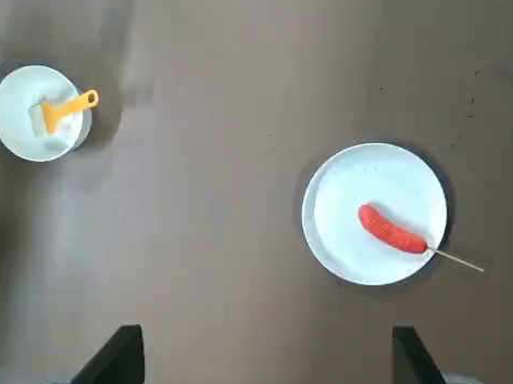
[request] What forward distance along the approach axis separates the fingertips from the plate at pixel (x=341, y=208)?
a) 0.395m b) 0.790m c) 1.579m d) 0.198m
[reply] a
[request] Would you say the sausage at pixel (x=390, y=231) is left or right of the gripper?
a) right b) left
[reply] a
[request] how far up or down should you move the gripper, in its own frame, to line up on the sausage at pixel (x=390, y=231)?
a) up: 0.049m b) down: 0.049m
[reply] b
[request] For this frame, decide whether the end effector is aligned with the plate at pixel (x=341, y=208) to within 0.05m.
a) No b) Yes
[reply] a
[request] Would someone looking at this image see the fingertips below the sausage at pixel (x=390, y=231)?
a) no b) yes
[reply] b
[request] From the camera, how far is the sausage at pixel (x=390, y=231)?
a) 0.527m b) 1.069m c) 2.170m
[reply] a
